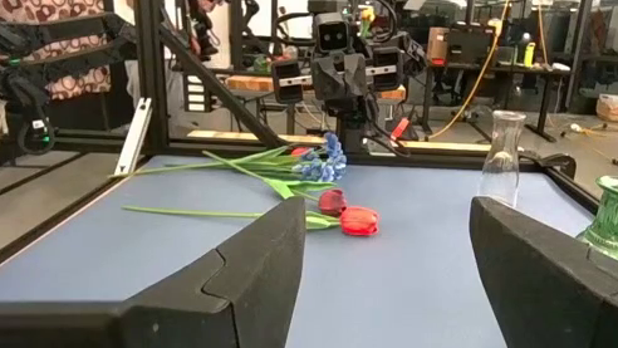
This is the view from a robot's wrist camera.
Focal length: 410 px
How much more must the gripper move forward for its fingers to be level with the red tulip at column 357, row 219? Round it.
Around 34 centimetres to go.

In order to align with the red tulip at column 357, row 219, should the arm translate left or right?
From what I can see, left.

